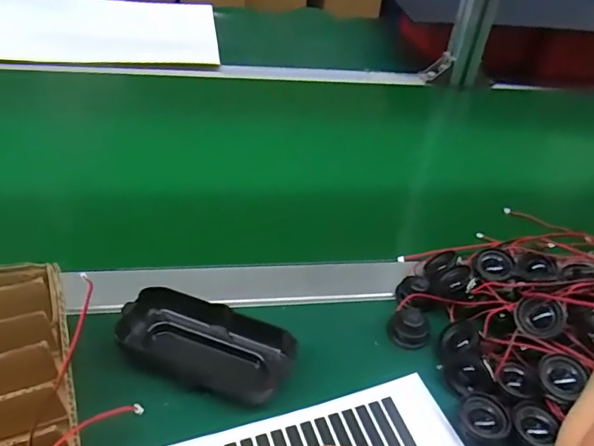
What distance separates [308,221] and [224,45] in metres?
0.570

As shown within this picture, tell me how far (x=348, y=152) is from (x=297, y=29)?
18.28 inches

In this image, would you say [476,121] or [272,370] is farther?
[476,121]

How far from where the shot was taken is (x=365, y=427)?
11.65 inches

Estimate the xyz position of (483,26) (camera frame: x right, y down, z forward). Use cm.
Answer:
(27.2, -28.6, 73.0)

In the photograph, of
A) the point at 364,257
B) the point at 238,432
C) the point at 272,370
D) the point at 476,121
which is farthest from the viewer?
the point at 364,257

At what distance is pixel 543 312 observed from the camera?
13.38 inches

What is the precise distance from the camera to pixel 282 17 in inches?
46.80

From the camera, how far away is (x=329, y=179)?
2.997 ft

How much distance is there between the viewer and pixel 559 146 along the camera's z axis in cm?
96.9

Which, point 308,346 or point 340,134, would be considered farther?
point 340,134

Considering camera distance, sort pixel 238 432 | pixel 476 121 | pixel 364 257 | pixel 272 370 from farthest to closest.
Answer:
pixel 364 257
pixel 476 121
pixel 272 370
pixel 238 432

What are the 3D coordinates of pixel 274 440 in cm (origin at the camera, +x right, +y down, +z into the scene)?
(-1.3, 12.3, 28.4)

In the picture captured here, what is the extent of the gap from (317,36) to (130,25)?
0.461m

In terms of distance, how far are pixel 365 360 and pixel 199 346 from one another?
112 millimetres

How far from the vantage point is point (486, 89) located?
0.805m

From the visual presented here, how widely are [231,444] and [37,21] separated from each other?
0.877m

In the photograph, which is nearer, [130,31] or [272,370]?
[272,370]

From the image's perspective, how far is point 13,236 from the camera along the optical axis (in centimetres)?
92.1

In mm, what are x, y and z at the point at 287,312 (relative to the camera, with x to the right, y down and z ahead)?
(-7, 62, 347)

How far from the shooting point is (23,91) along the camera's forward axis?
81.6 centimetres

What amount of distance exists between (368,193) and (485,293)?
1.811 feet

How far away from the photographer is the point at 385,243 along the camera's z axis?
94.2 cm
